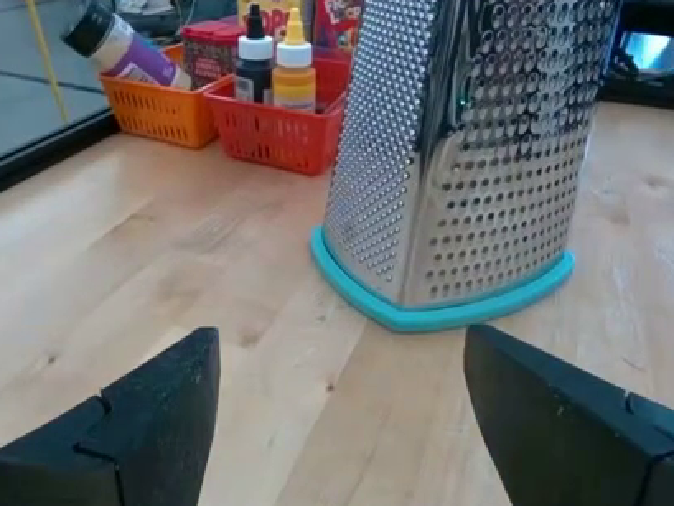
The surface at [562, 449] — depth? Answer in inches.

Approx. 3.0 inches.

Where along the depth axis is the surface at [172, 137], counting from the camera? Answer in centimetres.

Approx. 47.2 centimetres.

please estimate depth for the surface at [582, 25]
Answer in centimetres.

Approx. 25.1 centimetres.

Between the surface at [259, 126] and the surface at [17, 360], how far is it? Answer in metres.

Approx. 0.257 metres.

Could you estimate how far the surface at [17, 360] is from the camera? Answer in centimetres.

Approx. 25.0 centimetres.

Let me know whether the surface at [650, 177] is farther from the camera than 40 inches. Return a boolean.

False

